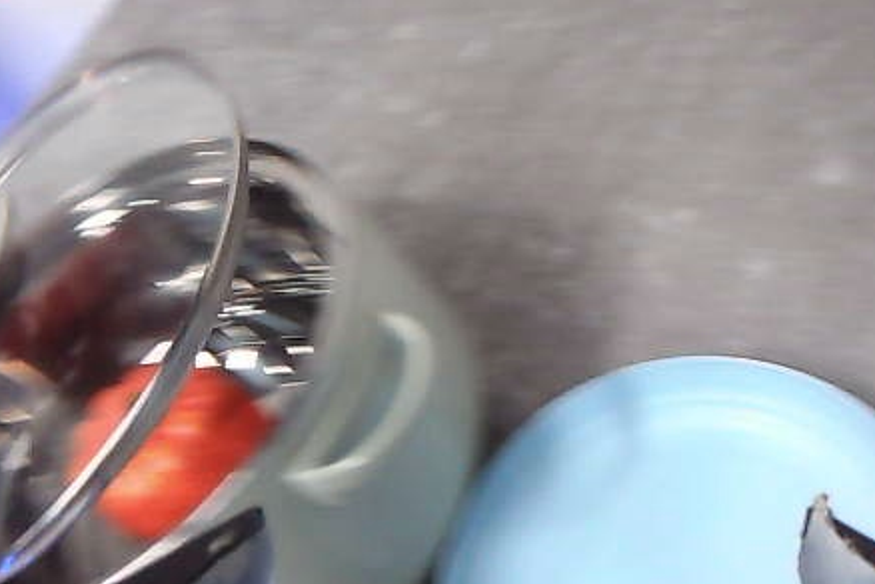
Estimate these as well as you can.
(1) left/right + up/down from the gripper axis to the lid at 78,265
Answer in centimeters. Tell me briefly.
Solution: Shift 21 cm left and 4 cm down.
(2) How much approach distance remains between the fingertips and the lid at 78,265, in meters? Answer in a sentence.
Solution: The axial distance from the jaws to the lid at 78,265 is 0.30 m.
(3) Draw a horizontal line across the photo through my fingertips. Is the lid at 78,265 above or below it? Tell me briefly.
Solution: In the photo, the lid at 78,265 is above the fingertips.
